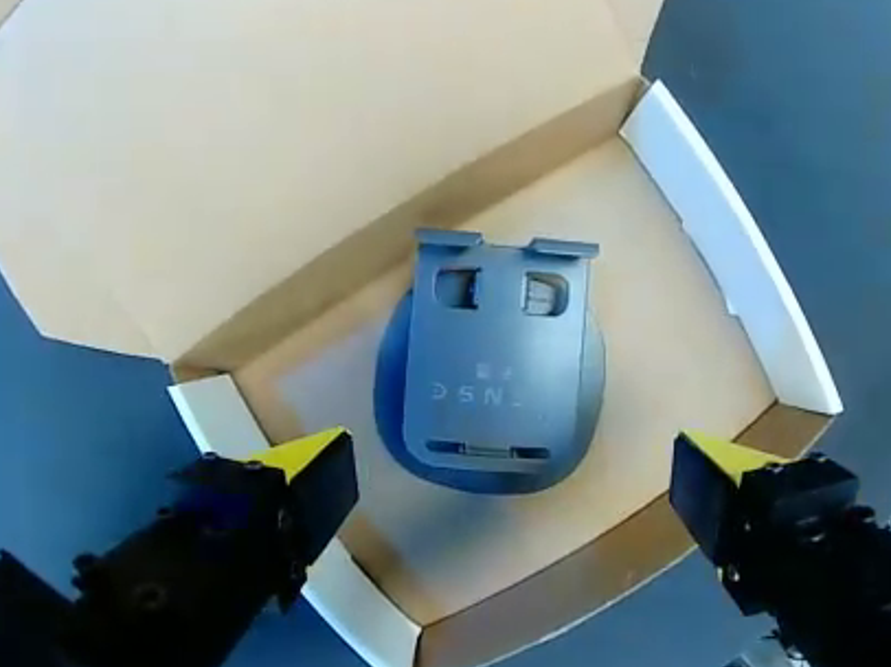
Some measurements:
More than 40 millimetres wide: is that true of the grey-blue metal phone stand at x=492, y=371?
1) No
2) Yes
2)
